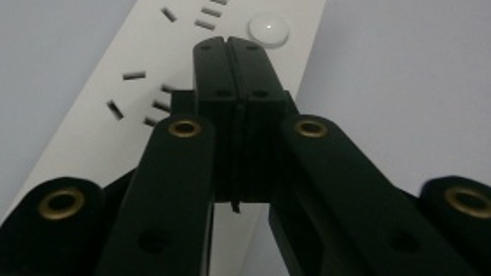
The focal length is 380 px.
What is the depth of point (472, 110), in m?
0.158
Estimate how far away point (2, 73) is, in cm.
16.9
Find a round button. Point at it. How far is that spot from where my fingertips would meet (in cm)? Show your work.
Where the fingertips would meet: pixel (216, 72), depth ≈ 10.8 cm
Round button: pixel (268, 25), depth ≈ 14.1 cm
Ahead = object depth − fingertip depth = 14.1 − 10.8 = 3.3 cm
Right of the fingertips ≈ 2.1 cm
Down from the fingertips ≈ -1.9 cm
Distance = √(ahead² + right² + down²) = √(3.3² + 2.1² + (-1.9)²) = 4.3 cm
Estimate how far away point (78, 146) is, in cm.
12.2
